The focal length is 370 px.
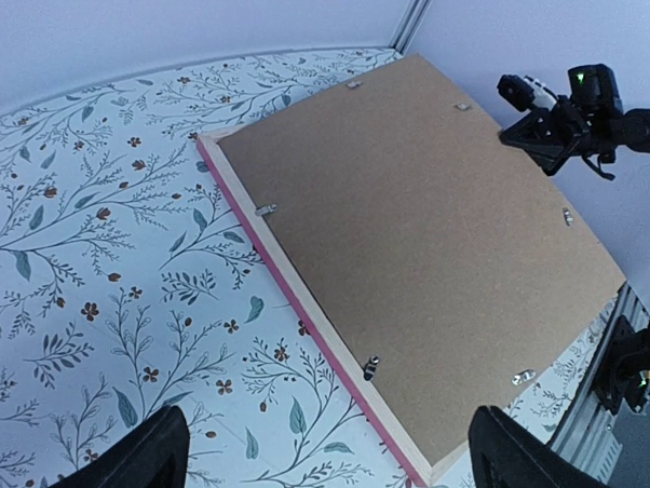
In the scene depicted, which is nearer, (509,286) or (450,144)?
(509,286)

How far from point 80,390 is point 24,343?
6.9 cm

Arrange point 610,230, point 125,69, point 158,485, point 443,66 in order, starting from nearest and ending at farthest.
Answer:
point 158,485 → point 125,69 → point 610,230 → point 443,66

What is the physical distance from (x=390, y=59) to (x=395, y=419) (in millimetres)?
685

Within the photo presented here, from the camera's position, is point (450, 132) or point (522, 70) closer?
point (450, 132)

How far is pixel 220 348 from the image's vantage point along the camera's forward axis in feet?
0.974

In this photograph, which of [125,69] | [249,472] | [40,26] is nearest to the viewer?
[249,472]

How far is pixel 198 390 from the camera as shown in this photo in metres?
0.272

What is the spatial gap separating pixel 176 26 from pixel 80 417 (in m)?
0.513

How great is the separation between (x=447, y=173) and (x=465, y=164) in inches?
1.05

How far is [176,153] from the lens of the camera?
39.5cm

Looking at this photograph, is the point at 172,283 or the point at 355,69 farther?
the point at 355,69

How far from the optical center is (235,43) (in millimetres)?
543

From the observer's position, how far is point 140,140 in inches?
15.35

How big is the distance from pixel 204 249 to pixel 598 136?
0.503 m

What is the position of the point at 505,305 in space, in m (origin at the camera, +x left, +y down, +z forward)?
(-0.172, 0.058, 0.319)

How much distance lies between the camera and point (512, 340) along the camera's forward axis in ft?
1.005

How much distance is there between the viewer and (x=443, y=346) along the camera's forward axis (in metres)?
0.309

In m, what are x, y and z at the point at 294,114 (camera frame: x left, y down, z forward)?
(0.036, -0.152, 0.415)

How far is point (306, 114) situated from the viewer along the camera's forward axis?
0.415 m

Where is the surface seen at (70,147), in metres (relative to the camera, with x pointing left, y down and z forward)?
(0.300, -0.114, 0.353)

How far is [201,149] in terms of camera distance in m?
0.397

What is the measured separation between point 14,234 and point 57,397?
0.564 feet
